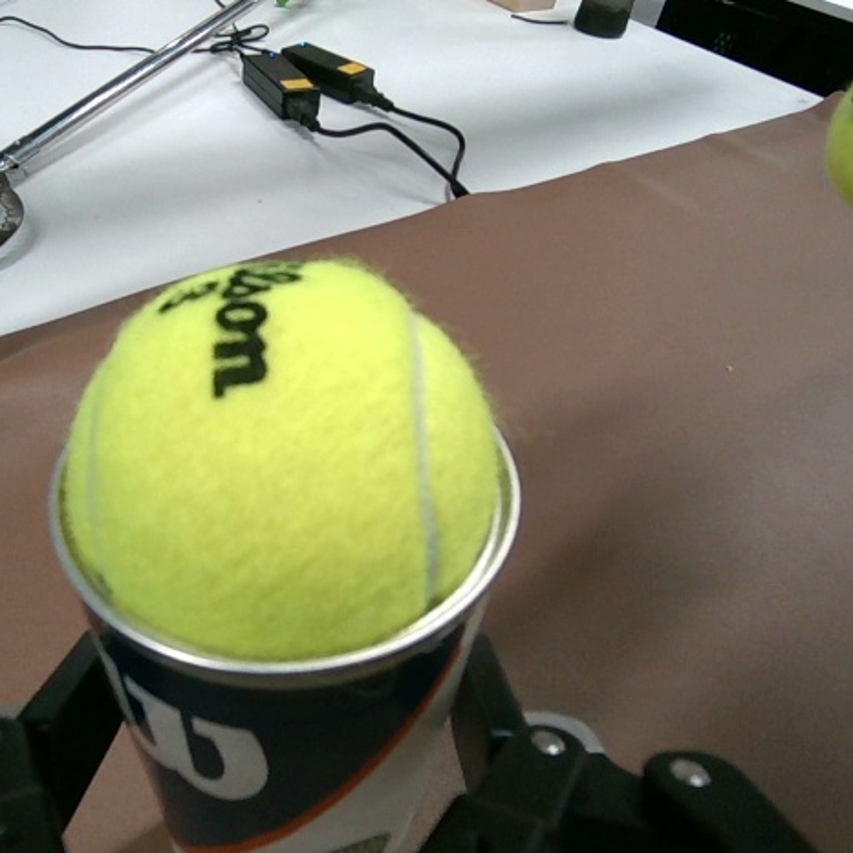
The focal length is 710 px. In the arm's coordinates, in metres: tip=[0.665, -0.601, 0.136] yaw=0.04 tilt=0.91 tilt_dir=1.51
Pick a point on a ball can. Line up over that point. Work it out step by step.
Ball can: at (290, 751)
Where the gripper would land: (287, 689)
Error right in the picture ~ -0.002 m
Error up in the picture ~ -0.034 m
Picture right, in the arm's axes = (cos(yaw), sin(yaw)) = (cos(0.04), sin(0.04)) = (0.999, 0.040)
Picture up, in the arm's axes = (-sin(yaw), cos(yaw)) = (-0.040, 0.999)
Move = error right * picture right + error up * picture up = -0.002 * (0.999, 0.040) + (-0.034) * (-0.040, 0.999) = (-0.001, -0.034) m
Goal = tip + move = (0.665, -0.601) + (-0.001, -0.034) = (0.664, -0.635) m
Distance to move = sqrt((-0.001)**2 + (-0.034)**2) = 0.034 m
Lined up already (within 0.02 m)? 0.034 >= 0.02, so no
